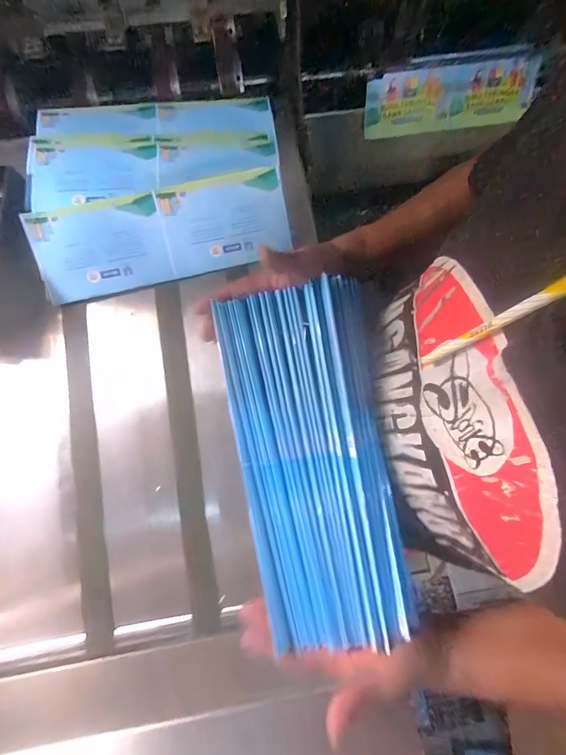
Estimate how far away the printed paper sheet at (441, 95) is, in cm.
67.6
